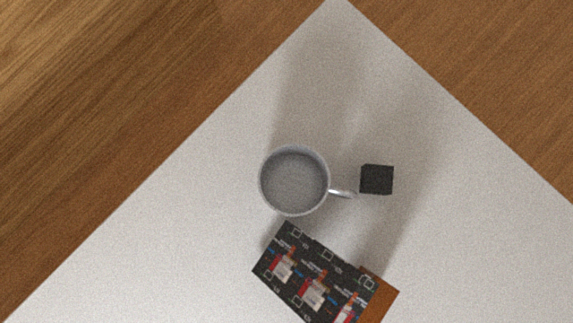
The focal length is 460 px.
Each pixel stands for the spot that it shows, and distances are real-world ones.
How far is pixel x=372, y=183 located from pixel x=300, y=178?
4 inches
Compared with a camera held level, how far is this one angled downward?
83°
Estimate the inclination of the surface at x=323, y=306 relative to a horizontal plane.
48°
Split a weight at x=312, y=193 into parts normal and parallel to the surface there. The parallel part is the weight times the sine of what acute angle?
0°
